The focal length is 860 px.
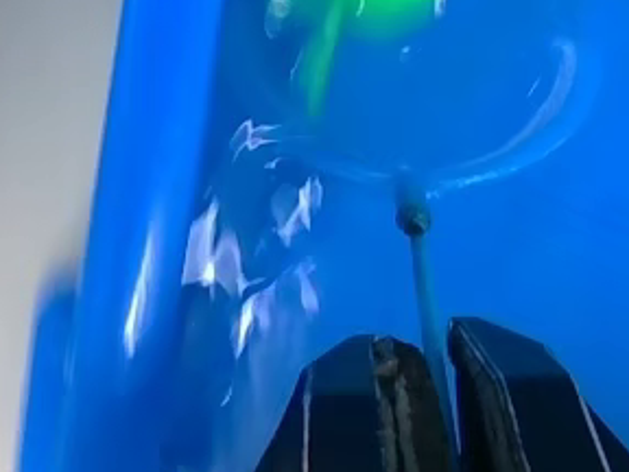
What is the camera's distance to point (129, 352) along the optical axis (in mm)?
98

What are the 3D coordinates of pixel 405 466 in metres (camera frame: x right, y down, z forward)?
(0.007, 0.019, 0.068)

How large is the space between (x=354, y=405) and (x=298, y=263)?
95 millimetres

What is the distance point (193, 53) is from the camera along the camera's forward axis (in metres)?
0.103

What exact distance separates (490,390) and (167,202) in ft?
0.151

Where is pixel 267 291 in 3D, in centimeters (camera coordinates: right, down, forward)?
(-0.9, 1.1, 16.5)

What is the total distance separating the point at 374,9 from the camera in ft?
0.579

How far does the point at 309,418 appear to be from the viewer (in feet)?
0.230

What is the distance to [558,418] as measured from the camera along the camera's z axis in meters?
0.068

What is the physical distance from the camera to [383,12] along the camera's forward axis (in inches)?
6.97

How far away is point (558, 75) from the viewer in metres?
0.192

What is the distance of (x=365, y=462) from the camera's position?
0.066m

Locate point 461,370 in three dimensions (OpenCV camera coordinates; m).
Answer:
(0.014, 0.012, 0.078)

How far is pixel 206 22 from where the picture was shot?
10.3 centimetres
